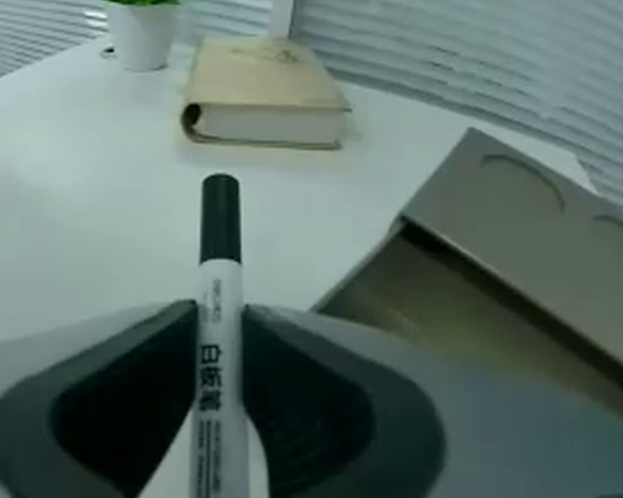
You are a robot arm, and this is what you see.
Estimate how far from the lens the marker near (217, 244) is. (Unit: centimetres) About 12.8 cm.
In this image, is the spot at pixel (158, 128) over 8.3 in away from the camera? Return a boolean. True
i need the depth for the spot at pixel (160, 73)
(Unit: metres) About 0.383 m.
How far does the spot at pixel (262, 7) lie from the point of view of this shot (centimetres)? About 42.1 cm.
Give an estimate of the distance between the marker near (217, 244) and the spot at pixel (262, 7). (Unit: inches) About 18.1 in.
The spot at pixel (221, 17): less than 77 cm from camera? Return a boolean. True
